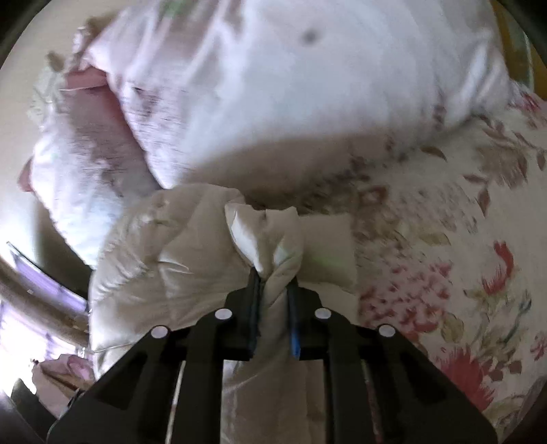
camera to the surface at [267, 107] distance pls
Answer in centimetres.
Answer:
15.0 centimetres
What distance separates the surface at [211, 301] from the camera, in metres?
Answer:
0.112 metres
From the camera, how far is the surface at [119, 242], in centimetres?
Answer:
13.1 centimetres
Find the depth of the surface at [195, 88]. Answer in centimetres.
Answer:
15.5 centimetres
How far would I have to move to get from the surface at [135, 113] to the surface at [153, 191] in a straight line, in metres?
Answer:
0.110 metres
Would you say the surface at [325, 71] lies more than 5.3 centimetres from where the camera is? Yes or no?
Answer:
yes
